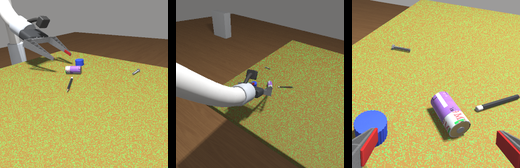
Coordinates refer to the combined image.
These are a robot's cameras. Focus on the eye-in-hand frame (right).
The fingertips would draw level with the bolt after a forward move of 0.231 meters.
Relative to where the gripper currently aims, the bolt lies 0.061 meters left and 0.075 meters up.
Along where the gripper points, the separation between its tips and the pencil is 0.107 meters.
